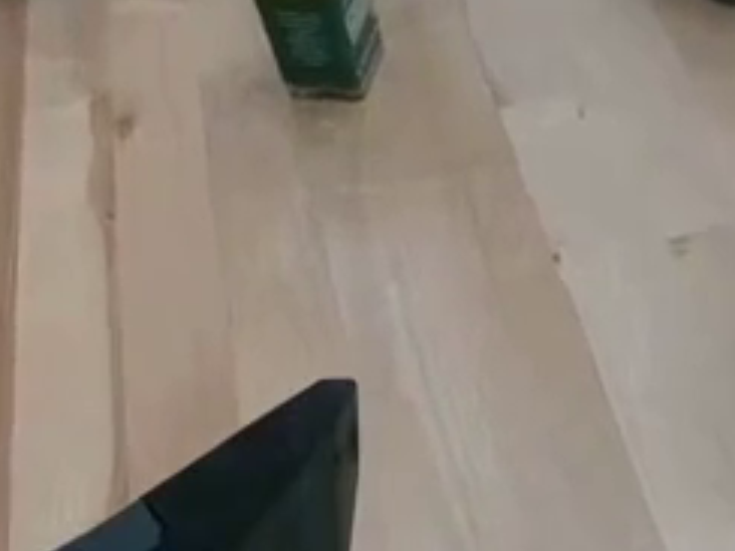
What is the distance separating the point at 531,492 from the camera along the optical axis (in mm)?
355

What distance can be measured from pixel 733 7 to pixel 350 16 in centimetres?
19.2

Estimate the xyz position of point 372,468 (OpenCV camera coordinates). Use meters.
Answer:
(0.003, 0.073, 0.374)

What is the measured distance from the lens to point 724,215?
0.404m

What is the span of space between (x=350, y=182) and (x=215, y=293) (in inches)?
3.15

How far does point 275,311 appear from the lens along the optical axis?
424 millimetres

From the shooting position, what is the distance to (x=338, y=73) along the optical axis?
0.471m

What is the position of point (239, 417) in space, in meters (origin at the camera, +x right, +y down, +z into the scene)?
(-0.050, 0.056, 0.398)

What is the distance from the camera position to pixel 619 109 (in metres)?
0.448

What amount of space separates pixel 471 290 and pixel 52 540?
7.42 inches

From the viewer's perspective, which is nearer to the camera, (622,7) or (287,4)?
(287,4)

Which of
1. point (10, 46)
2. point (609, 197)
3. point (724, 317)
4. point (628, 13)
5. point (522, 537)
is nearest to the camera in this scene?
point (522, 537)

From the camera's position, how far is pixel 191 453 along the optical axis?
0.394 meters

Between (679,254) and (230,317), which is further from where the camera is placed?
(230,317)

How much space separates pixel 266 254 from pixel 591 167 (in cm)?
15.1

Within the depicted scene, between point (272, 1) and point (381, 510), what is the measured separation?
22.9cm

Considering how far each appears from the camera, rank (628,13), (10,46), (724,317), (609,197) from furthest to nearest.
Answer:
(10,46) → (628,13) → (609,197) → (724,317)

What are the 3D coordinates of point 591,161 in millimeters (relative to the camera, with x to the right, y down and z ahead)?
(102, -52, 434)

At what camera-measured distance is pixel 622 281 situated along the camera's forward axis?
1.301ft

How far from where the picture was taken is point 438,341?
0.398 meters

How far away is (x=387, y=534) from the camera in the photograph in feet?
1.175

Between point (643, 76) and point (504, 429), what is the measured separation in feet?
0.634

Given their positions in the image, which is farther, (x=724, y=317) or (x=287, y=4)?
(x=287, y=4)
